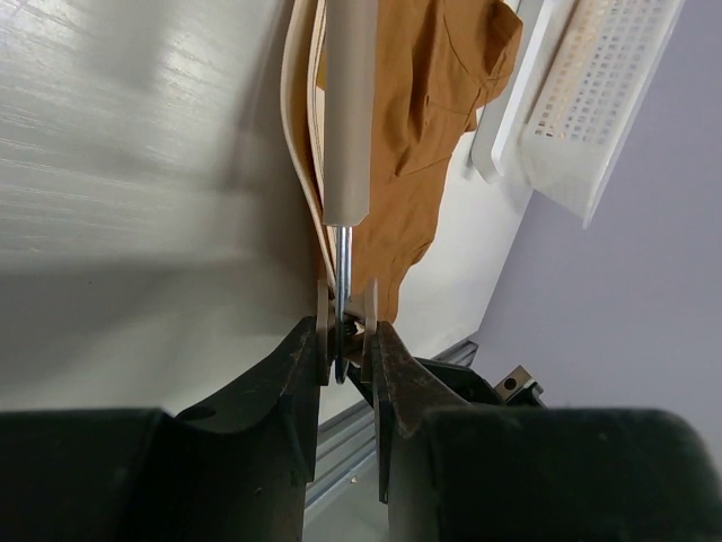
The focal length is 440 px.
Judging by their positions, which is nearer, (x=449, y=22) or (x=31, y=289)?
(x=31, y=289)

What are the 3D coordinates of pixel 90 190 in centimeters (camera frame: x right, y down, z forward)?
(-7.7, -2.5, 12.4)

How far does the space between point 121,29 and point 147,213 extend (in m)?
0.05

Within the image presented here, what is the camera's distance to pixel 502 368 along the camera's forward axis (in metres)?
0.84

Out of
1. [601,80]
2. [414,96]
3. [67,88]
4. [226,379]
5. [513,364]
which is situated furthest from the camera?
[513,364]

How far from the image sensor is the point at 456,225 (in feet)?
1.48

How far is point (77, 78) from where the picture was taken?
11.1 cm

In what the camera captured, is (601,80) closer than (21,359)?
No

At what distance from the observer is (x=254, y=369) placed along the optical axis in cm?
9.6

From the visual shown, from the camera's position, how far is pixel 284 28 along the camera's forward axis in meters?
0.16

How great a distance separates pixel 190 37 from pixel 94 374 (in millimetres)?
113

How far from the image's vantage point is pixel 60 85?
108mm

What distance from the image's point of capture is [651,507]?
3.0 centimetres

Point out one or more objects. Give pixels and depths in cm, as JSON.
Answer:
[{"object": "bar", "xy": [348, 113], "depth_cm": 11.7}, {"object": "underwear", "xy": [433, 136], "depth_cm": 29.4}]

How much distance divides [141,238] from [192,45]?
2.46 inches

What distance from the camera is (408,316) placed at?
425 mm

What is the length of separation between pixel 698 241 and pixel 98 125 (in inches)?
33.15

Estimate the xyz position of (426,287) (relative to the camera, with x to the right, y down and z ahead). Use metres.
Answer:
(0.063, 0.010, 0.442)
